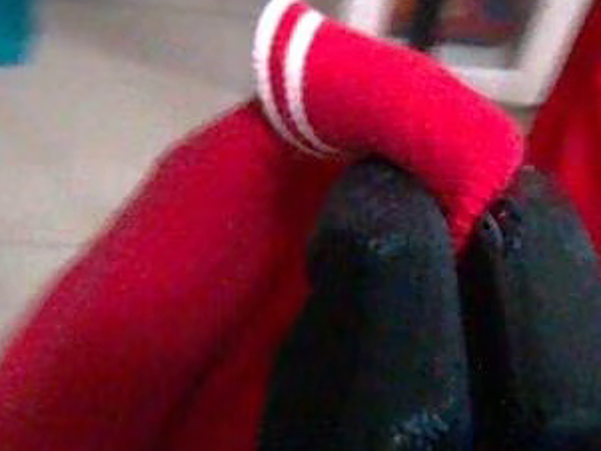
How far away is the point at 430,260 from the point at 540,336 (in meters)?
0.01

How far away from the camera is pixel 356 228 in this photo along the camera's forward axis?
7.1 cm

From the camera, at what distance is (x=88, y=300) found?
0.353ft

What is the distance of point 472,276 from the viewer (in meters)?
0.07

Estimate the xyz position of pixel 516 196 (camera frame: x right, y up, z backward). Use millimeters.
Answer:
(21, 3, -76)

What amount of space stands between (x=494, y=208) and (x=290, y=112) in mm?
26

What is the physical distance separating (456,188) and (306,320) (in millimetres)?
20

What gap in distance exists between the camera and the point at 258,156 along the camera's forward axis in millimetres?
101

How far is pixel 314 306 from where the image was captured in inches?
2.68

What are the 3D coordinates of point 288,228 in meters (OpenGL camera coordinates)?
(-0.001, 0.000, -0.101)

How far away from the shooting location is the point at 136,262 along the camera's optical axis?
107 millimetres

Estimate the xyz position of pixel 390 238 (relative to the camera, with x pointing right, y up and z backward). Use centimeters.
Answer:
(0.8, -0.1, -6.9)

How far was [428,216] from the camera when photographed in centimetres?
7.2

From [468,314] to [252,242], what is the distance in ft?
0.12

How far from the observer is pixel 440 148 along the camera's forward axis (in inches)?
3.03

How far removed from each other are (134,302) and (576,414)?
61mm

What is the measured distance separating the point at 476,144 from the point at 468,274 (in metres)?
0.01

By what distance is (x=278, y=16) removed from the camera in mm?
93
